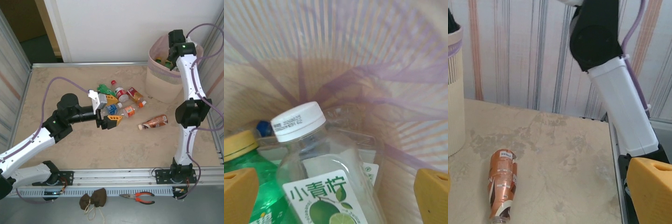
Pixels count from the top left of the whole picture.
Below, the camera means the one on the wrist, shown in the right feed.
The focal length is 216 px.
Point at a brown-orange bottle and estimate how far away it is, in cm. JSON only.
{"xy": [502, 182], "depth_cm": 41.2}
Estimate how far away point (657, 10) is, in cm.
57.6
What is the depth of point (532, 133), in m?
0.621
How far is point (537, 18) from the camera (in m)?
0.651
